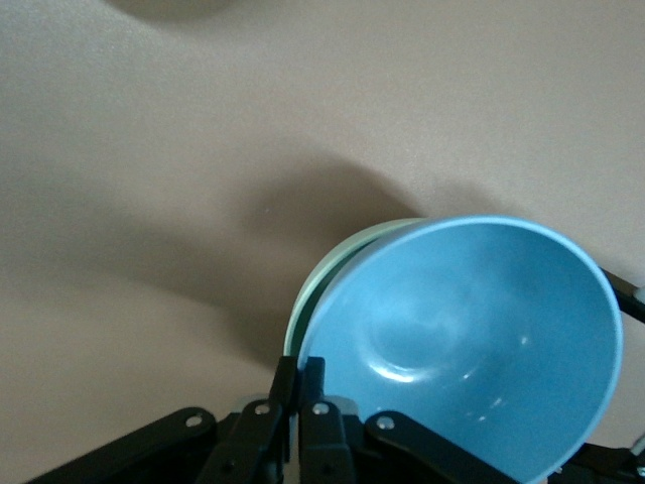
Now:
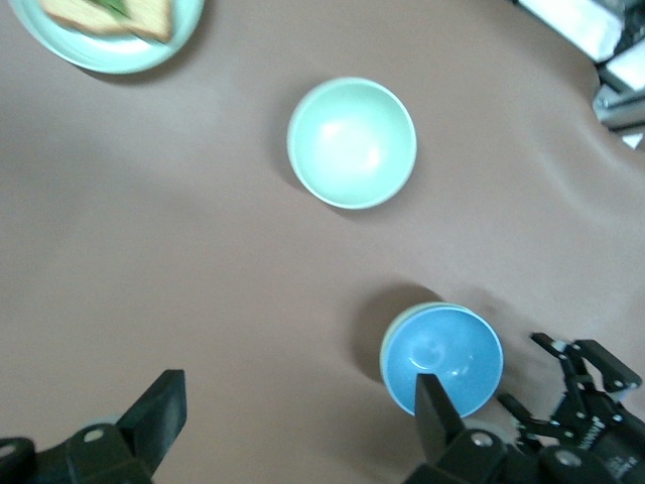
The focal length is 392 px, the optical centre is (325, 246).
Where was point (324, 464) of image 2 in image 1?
out of view
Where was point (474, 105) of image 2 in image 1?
out of view
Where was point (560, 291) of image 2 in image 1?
out of view
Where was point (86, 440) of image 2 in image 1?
on the gripper
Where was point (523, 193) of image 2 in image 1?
out of view
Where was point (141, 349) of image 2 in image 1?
out of view
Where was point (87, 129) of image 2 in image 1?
out of view
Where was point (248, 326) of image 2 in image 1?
out of view
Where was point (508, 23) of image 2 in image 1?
out of view
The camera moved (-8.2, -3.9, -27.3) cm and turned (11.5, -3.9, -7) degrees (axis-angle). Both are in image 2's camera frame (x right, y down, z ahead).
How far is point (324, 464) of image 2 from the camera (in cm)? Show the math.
Same point in image 1: out of view, so can't triangulate
Depth by eye: about 51.3 cm
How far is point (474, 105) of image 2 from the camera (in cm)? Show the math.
Same point in image 1: out of view, so can't triangulate
Depth by eye: about 47.2 cm
